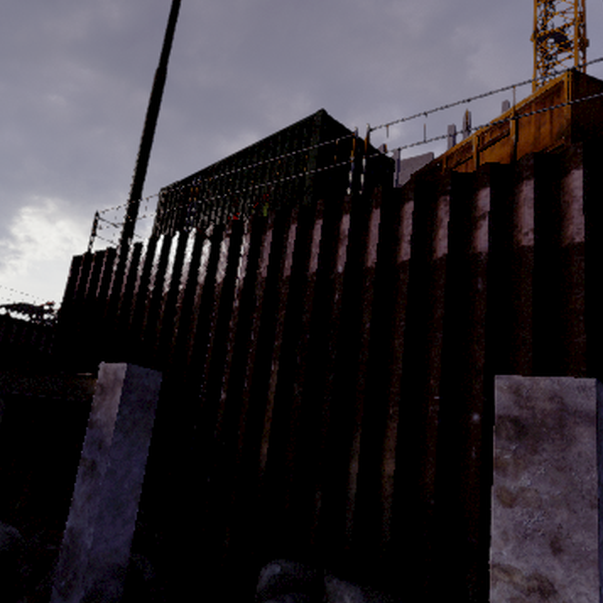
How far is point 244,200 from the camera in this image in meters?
11.9

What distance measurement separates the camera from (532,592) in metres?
3.65

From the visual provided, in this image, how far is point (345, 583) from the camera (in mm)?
6056

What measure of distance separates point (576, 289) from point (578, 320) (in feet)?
1.12

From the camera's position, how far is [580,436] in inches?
148

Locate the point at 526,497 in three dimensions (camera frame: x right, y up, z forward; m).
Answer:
(1.42, -1.28, 3.82)

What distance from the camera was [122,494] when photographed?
6.48 m

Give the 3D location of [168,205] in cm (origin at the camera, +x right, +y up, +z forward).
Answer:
(-375, 265, 1439)

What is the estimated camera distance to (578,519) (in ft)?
11.9

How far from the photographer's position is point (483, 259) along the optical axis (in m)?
7.07

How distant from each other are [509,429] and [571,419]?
1.26 ft

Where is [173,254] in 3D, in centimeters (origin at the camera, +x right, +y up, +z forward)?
(-268, 97, 1072)

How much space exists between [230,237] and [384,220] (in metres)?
3.05

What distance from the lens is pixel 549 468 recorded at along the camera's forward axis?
3796mm

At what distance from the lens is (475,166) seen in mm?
9488

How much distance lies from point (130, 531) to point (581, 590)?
4997 millimetres

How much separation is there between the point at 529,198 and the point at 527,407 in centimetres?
377

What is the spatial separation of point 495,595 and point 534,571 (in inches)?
11.8
